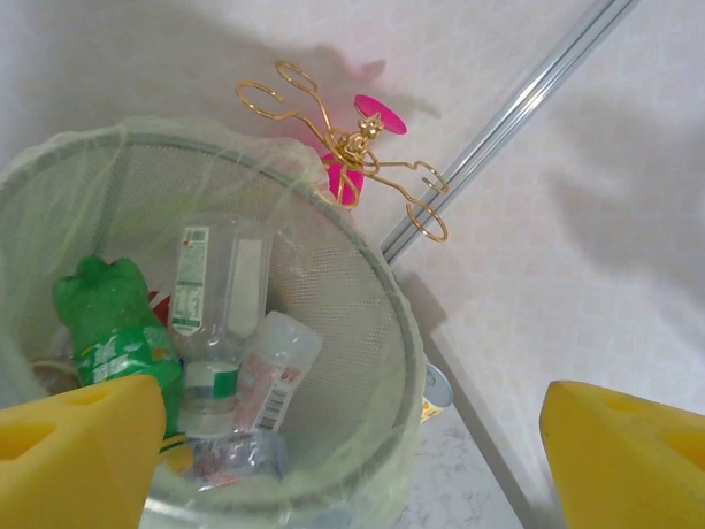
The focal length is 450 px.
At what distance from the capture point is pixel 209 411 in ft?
1.042

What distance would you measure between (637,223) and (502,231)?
20.4 centimetres

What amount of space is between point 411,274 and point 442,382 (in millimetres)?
282

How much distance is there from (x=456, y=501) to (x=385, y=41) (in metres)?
0.609

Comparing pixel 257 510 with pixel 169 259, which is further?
pixel 169 259

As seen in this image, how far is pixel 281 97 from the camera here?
20.54 inches

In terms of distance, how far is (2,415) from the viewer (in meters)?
0.073

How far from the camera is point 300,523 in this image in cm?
18.8

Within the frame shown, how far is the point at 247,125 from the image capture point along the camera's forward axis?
0.535m

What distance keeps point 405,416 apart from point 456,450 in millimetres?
484

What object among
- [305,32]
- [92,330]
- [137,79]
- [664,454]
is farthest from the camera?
[305,32]

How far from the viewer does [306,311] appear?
403mm

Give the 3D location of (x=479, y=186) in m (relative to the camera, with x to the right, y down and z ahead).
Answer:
(0.225, -0.138, 0.802)

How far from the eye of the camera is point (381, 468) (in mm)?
233

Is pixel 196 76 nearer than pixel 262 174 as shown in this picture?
No

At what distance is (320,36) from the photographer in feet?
1.582

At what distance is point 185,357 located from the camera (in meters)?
0.321

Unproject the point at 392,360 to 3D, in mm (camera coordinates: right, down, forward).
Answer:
(28, 68, 318)

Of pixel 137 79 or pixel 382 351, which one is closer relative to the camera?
pixel 382 351

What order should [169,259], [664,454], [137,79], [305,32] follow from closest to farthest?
[664,454] < [169,259] < [137,79] < [305,32]

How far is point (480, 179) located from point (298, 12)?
462 mm

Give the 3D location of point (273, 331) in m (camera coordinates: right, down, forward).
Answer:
(-0.064, 0.054, 0.365)

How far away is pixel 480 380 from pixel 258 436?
0.554m
